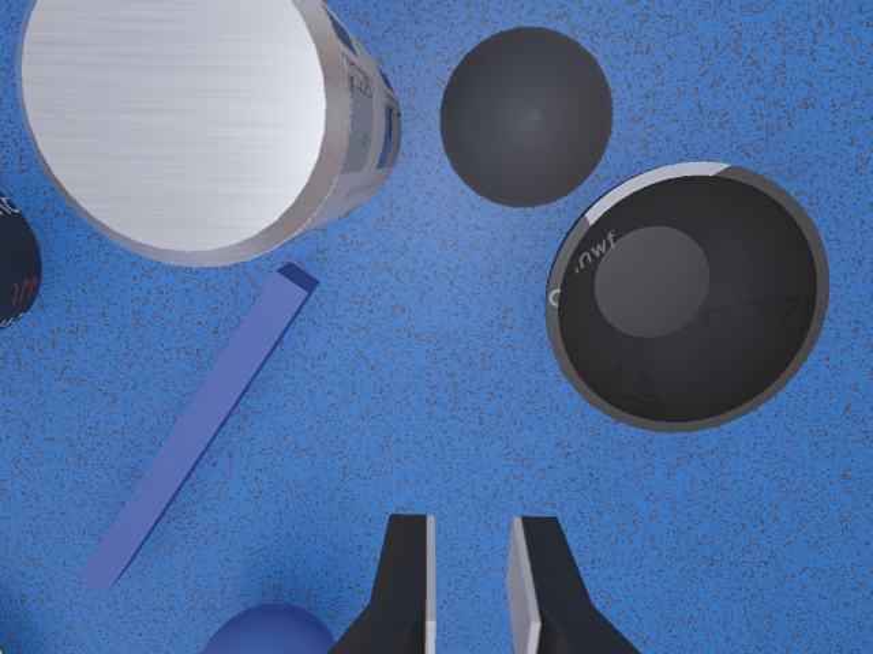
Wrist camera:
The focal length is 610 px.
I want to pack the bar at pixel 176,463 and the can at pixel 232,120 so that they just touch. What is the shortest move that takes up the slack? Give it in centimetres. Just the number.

2.0

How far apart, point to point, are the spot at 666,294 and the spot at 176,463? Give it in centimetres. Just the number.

20.9

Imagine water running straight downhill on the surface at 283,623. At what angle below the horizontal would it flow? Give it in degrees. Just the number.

88

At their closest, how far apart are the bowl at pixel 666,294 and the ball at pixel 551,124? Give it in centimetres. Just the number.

0.7

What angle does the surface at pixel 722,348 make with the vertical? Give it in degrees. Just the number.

36

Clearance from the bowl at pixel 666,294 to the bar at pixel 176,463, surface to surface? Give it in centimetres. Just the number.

8.7

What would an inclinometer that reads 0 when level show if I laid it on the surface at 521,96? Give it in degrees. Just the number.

12

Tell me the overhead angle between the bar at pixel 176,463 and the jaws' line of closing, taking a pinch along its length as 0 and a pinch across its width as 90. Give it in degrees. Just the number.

56

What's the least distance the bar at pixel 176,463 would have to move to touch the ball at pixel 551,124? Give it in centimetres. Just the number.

7.0

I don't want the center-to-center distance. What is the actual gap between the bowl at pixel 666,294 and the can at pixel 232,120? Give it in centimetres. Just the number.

6.4

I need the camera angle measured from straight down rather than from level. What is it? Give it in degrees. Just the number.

16

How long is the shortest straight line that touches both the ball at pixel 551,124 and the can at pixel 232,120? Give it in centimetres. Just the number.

1.5

